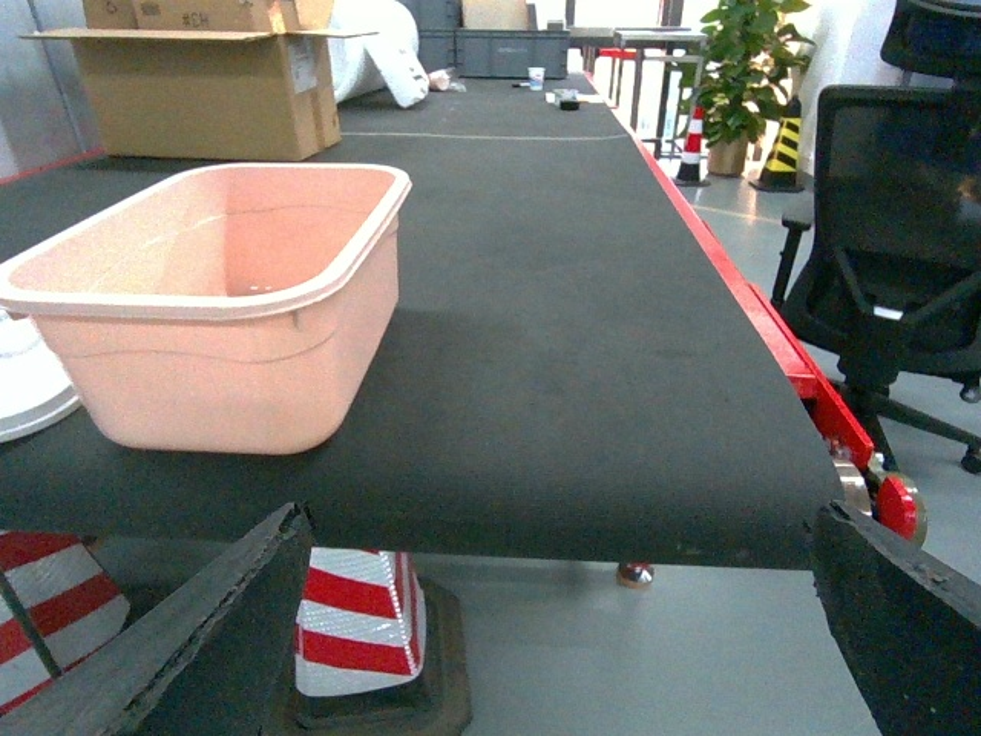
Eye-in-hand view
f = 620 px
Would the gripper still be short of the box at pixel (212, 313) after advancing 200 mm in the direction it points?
Yes.
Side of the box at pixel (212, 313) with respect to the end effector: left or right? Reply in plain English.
With the gripper as reference, the box at pixel (212, 313) sits to the left.
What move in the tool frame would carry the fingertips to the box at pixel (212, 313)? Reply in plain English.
Using the gripper's own axes, the move from the fingertips to the box at pixel (212, 313) is 189 mm to the left, 81 mm down and 263 mm forward.
